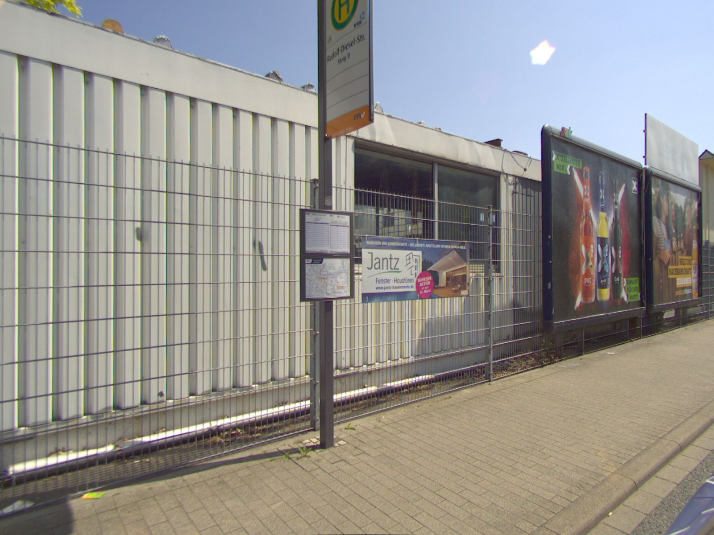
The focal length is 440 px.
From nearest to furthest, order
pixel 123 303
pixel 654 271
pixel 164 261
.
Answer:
pixel 123 303, pixel 164 261, pixel 654 271

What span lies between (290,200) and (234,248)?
658 millimetres

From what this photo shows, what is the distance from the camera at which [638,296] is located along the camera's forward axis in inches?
321

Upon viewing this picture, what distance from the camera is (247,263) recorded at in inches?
152

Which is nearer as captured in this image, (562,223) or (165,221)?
(165,221)

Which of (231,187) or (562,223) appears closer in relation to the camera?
(231,187)

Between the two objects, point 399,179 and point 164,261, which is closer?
point 164,261

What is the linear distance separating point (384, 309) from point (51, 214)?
318 cm

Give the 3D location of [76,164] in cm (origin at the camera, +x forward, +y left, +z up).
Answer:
(307, 192, 68)

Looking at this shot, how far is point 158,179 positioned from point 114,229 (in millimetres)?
501

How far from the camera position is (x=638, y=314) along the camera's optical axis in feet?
26.3

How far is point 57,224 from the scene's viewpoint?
2.99m

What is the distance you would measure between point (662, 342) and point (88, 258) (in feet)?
29.4

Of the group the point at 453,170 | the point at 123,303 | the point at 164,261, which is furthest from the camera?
the point at 453,170

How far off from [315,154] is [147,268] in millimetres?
1882

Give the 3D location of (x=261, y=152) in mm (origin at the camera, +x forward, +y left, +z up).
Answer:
(4029, 867, 1008)

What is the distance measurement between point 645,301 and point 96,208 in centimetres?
989

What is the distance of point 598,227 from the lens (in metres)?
7.14

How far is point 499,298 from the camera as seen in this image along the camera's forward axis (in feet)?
20.4

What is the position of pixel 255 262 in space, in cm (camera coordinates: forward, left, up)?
(390, 88, 4)

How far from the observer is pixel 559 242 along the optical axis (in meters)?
6.32

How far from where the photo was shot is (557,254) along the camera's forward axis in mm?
6253

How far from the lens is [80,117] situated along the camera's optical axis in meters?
3.17
